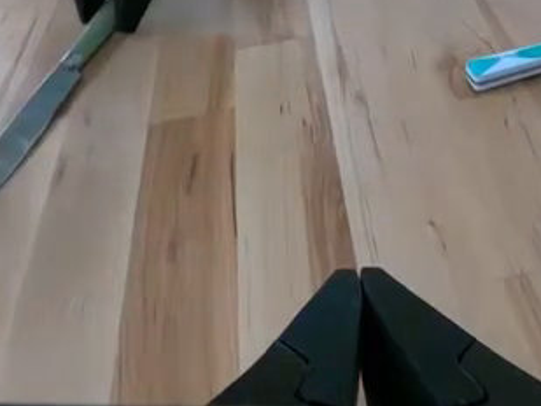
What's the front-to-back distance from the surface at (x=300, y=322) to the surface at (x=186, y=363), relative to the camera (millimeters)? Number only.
108
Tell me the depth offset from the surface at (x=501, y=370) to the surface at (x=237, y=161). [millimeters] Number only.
181
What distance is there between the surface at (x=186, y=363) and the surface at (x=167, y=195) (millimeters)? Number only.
78
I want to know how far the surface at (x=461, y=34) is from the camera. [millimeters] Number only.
271
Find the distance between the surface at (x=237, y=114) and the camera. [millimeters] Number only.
266
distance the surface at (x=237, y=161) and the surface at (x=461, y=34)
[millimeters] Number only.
128
